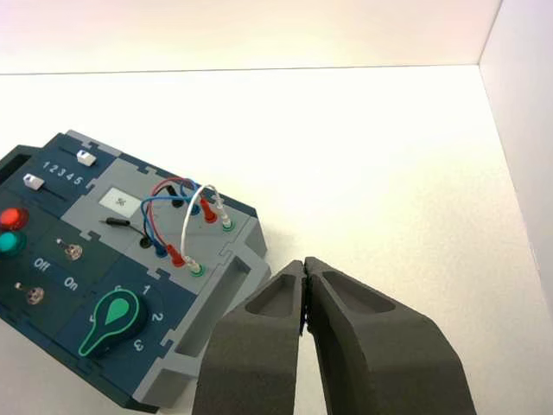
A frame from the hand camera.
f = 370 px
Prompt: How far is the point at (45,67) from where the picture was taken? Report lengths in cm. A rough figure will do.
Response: About 70 centimeters.

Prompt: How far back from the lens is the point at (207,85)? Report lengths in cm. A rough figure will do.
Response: About 65 centimeters.

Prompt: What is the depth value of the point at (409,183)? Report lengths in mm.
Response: About 499 millimeters.

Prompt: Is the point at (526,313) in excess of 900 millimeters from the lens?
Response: No.

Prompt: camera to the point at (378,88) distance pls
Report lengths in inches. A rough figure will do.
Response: About 24 inches.

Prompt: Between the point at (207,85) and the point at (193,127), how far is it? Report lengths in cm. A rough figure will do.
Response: About 10 centimeters.

